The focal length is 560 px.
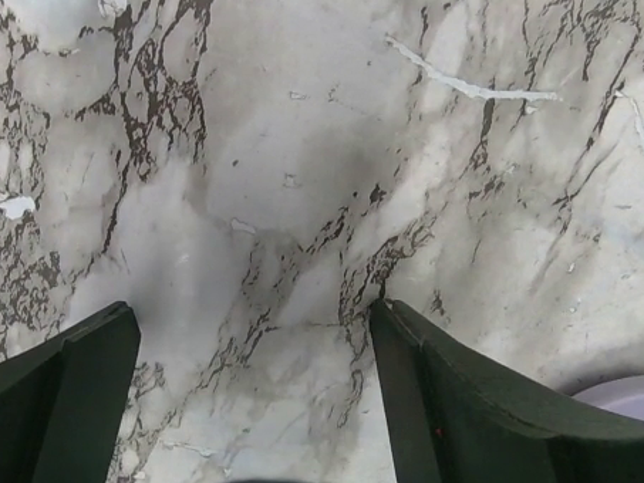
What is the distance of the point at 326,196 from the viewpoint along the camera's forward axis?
140 millimetres

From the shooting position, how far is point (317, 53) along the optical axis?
0.13 metres

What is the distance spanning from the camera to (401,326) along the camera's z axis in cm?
12.6

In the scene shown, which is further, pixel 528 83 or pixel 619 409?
pixel 619 409

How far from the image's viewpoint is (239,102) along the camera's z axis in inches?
5.11

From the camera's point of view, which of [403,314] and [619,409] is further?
[619,409]

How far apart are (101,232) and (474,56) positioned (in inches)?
3.94

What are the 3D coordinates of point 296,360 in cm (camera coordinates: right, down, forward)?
(-0.7, 3.4, 15.8)

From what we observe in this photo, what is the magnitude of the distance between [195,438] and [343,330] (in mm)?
57

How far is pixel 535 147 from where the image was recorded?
0.14 meters

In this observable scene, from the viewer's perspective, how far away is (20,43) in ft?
0.40

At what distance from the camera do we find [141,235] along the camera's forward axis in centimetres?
14.0

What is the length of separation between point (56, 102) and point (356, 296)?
89mm

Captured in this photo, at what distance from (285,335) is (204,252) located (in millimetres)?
33

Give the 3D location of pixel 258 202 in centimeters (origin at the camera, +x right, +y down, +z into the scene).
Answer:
(-1.6, -1.0, 13.9)

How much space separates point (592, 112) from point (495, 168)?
0.03m

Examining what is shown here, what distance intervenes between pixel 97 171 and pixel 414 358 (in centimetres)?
8.6

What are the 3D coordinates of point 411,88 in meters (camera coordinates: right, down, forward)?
(0.021, -0.036, 0.132)

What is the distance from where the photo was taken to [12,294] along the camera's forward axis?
14.4 cm

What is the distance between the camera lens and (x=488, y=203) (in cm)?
14.4
